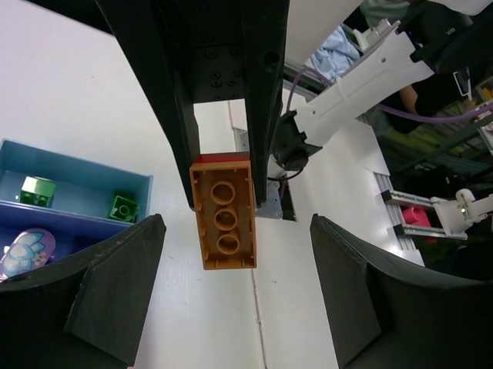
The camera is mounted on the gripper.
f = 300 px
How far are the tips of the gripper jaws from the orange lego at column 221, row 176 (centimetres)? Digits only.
2.7
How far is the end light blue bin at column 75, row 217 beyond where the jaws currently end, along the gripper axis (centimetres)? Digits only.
10.6
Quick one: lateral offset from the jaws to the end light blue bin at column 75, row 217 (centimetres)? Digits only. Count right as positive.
-18.5
